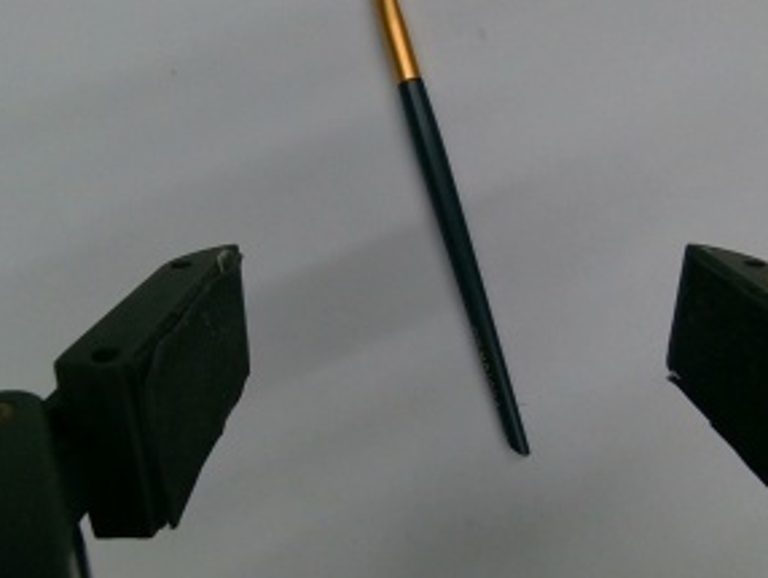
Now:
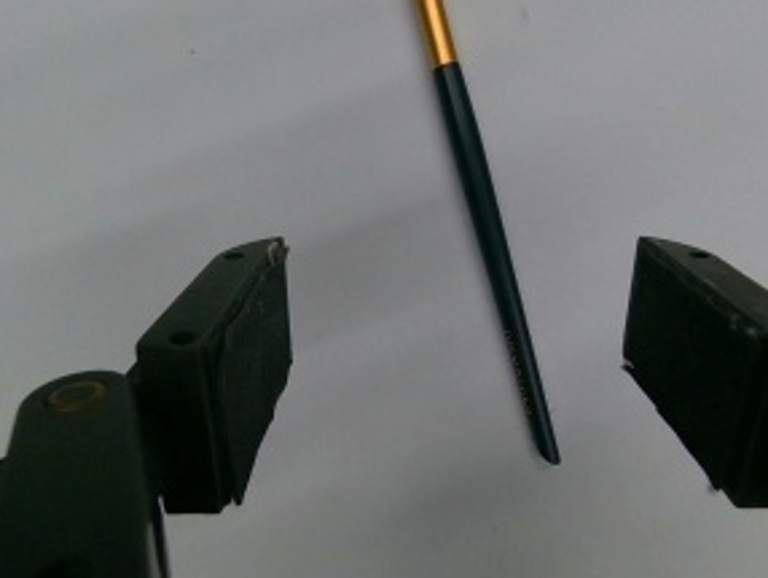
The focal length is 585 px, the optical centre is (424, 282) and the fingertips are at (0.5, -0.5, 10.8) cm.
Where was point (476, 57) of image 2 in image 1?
[438, 74]
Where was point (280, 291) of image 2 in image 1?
[234, 301]
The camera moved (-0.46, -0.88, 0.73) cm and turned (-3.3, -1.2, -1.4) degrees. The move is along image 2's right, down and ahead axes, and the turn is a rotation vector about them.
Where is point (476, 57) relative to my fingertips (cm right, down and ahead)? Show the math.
In image 1: (438, 74)
Lens distortion: small
With the camera's turn undone = (438, 74) rotated by (3.3, 1.2, 1.4) degrees = (456, 36)
Disparity in y = 36 - 57 = -21 px
Pixels from centre = 36 - 282 = -246 px
Depth = (focal length * move down - pixels from centre * move ahead) / disparity = (585 * (-0.88) - (-246) * 0.73) / (-21) = (-514.8 - (-179.58)) / (-21) = -335.22 / (-21) = 16.0 cm
Right of the camera = (x - centre x) * depth / focal length = (476 - 424) * 16.0 / 585 = 1.4 cm
Down from the camera = (y - centre y) * depth / focal length = (57 - 282) * 16.0 / 585 = -6.2 cm
Offset = (right, down, depth) - fingertips = (1.4, -6.2, 16.0) - (0.5, -0.5, 10.8) = (0.9, -5.7, 5.2) cm
Would the fingertips close on that exact spot? no
